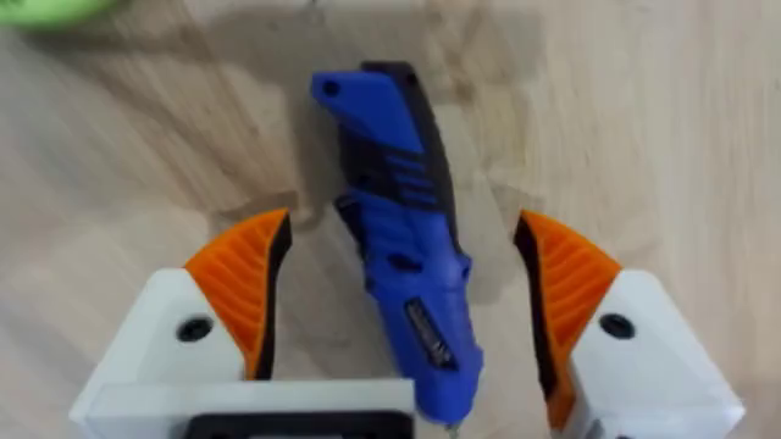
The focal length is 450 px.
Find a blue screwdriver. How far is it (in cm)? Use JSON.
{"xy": [397, 232], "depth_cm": 20.2}
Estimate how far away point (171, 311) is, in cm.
14.6
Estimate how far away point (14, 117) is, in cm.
18.4
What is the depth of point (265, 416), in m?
0.106
